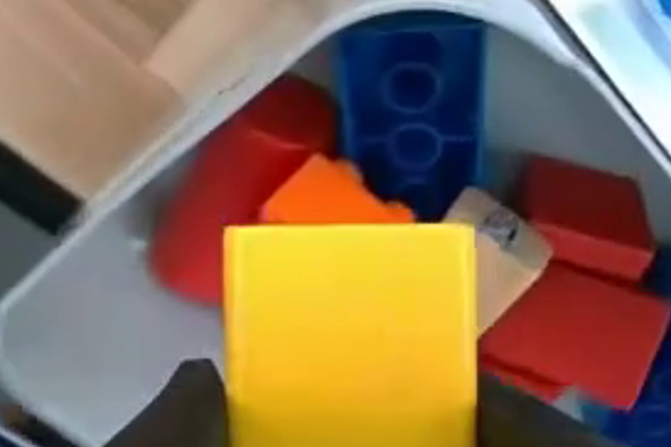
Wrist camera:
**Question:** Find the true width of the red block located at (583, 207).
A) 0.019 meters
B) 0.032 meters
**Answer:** B

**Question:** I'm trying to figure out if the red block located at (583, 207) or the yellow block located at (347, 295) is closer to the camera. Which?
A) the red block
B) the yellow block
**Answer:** B

